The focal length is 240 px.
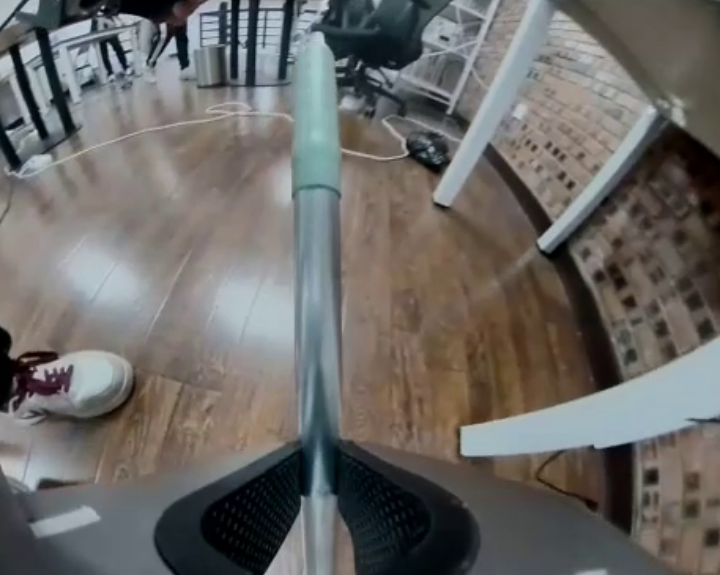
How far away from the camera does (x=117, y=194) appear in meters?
0.473

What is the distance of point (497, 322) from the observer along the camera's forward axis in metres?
0.558

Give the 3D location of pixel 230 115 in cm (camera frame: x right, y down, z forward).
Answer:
(-55.9, -83.0, 91.0)

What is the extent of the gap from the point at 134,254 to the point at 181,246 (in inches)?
4.51

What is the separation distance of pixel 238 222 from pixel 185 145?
0.542m

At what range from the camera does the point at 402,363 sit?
418mm

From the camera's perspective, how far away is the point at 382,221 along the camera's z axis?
648mm

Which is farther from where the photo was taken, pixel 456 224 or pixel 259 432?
pixel 456 224

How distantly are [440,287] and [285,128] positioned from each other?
2.954 feet

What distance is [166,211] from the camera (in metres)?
0.477

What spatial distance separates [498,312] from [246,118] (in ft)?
4.031

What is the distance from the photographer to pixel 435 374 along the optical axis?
42.4cm

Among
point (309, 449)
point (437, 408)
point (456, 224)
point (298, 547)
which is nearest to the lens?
point (309, 449)

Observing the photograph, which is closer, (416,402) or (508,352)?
(416,402)

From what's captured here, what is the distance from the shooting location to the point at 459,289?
0.580 m

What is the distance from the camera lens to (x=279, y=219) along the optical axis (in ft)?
1.799

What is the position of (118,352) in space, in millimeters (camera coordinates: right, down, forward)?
(-409, 95, 270)

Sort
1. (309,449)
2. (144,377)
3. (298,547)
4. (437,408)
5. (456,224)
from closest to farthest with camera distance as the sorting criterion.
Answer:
1. (309,449)
2. (298,547)
3. (144,377)
4. (437,408)
5. (456,224)

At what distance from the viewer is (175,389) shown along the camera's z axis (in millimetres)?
274

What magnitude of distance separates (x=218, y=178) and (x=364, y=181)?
445 mm

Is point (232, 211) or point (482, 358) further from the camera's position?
point (232, 211)

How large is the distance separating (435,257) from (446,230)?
149mm

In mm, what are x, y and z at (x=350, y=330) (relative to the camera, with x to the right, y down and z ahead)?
(-16, 77, 428)
